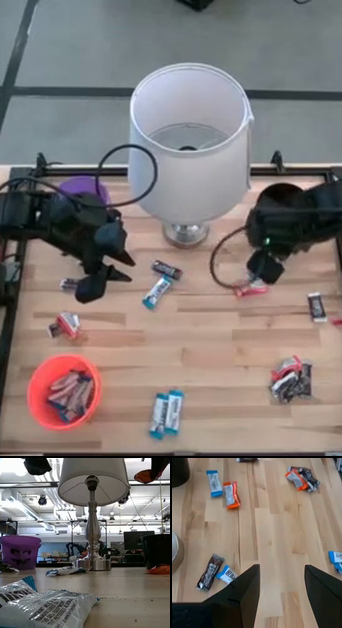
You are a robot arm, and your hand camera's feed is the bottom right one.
Compute the left/right, up/down and forward/back components of the move to the dark bar near (x=209, y=571), in the hand frame. 139 millimeters left; 113 millimeters down; 194 millimeters forward
Compute the left/right, up/down and forward/back components of the move to the blue bar near (x=228, y=575), in the hand frame. 100 millimeters left; 121 millimeters down; 193 millimeters forward
